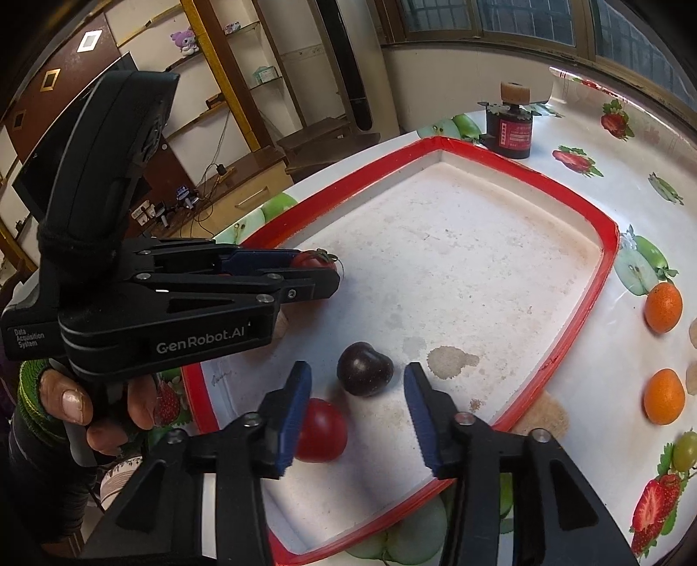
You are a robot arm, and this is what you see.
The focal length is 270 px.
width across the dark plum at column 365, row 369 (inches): 1.1
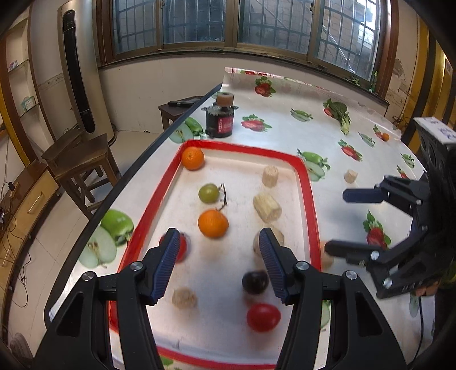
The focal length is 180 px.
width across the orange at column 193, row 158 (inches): 1.5
